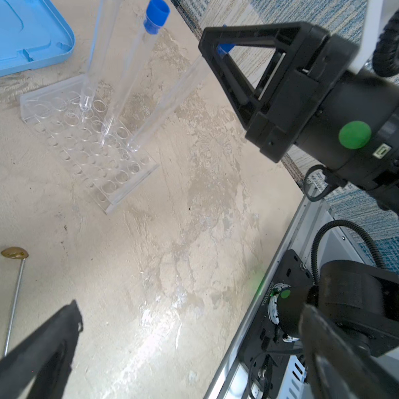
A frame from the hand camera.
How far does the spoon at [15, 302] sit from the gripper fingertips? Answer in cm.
17.9 cm
